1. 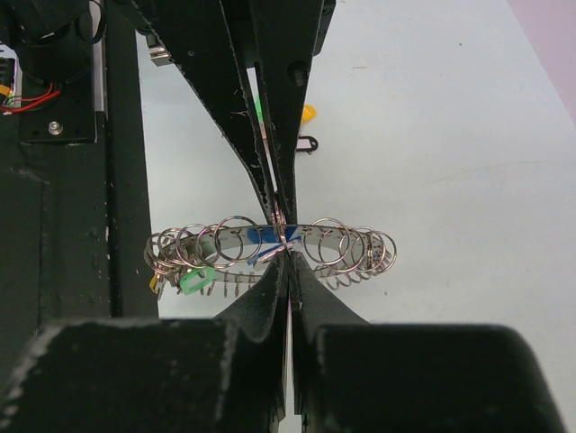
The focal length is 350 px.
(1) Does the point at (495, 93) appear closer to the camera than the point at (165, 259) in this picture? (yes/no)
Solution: No.
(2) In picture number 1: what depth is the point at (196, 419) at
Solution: About 29mm.
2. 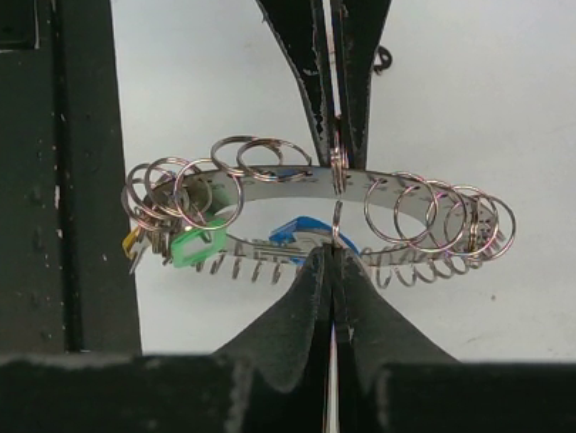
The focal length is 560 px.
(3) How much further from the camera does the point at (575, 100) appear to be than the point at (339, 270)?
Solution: About 343mm.
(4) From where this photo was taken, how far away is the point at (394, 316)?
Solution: About 96mm.
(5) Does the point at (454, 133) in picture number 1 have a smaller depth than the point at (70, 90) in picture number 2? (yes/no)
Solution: No.
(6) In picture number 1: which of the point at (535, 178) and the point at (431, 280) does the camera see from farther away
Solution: The point at (535, 178).
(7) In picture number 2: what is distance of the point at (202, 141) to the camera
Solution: About 400mm.
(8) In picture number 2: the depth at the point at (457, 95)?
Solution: About 448mm.
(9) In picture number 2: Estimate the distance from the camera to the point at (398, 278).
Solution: About 392mm.
